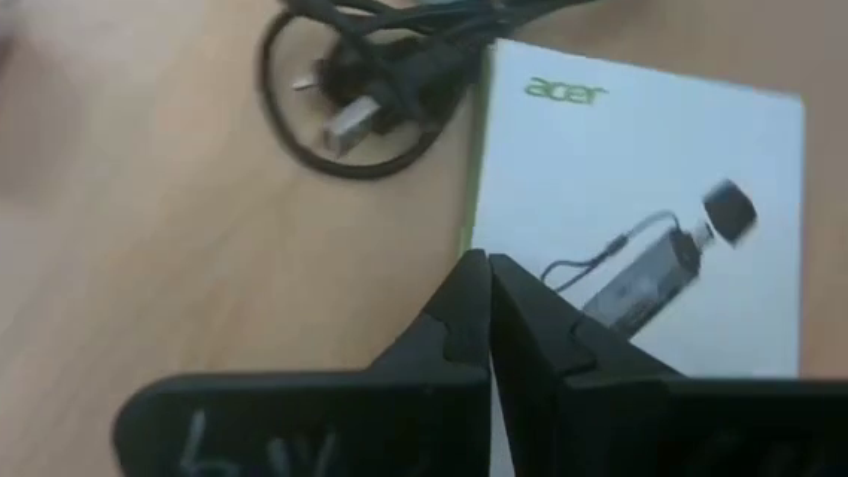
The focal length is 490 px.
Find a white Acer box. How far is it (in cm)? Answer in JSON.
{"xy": [640, 181], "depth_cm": 12.4}
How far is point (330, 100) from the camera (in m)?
0.127
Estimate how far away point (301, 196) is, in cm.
12.4
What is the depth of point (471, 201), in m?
0.123
